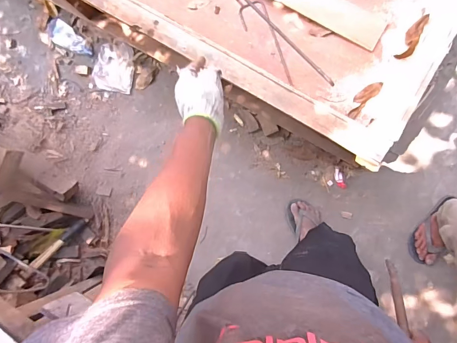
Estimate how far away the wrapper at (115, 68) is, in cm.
145.5
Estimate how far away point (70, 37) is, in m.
1.486
